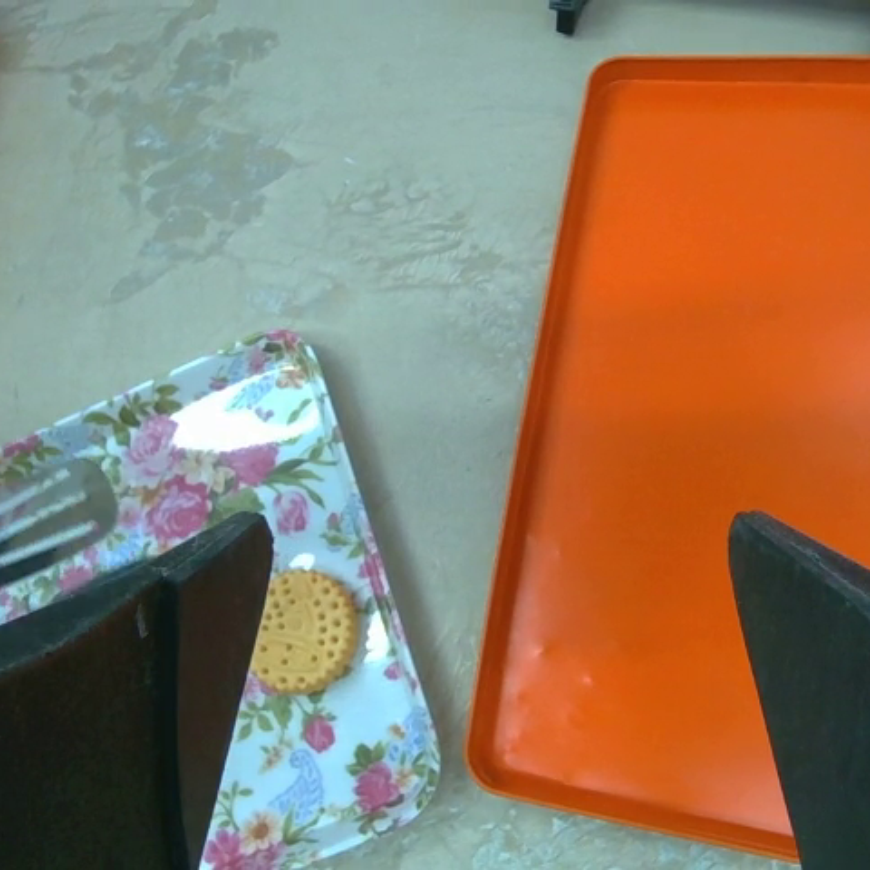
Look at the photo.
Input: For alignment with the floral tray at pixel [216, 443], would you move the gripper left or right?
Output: left
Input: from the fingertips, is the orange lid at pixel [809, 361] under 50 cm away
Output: yep
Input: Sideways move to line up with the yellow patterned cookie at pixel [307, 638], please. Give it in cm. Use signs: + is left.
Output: 7.5
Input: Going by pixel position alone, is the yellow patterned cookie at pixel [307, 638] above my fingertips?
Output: nope
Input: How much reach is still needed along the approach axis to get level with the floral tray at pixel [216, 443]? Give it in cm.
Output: 13.9
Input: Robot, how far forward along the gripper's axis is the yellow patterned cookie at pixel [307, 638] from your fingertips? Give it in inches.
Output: 2.0
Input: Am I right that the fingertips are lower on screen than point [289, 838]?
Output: nope
